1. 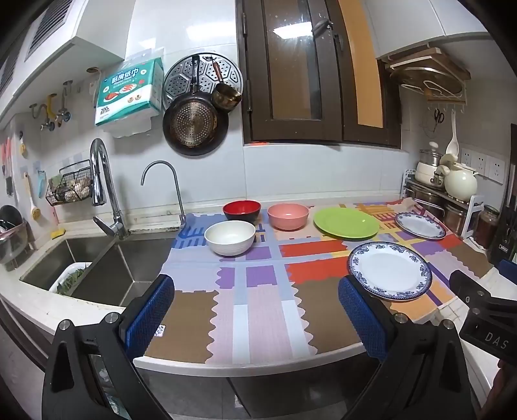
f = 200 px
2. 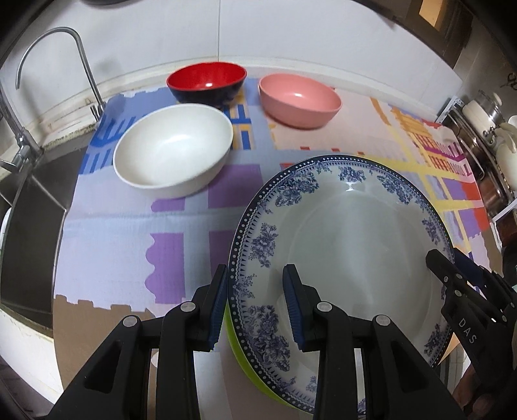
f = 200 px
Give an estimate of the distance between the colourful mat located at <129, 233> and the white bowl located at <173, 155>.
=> 4.2 in
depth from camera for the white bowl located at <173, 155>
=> 8.7 in
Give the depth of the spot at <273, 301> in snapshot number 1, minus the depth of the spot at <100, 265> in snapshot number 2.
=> 7.3 in
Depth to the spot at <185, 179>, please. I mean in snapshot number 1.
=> 27.0 in
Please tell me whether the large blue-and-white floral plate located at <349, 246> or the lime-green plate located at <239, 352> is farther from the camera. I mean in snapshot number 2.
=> The large blue-and-white floral plate
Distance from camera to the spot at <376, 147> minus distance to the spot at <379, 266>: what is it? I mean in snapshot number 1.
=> 11.8 in
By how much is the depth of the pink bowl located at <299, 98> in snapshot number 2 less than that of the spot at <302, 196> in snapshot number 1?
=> 17.8 in
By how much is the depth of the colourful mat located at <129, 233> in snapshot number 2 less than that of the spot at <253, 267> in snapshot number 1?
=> 10.5 in
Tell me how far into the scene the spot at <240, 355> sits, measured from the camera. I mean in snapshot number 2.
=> 3.7 in
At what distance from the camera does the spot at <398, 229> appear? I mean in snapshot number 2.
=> 6.0 in
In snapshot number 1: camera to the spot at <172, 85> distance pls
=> 21.0 in
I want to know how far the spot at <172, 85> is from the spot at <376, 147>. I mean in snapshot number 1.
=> 32.8 in
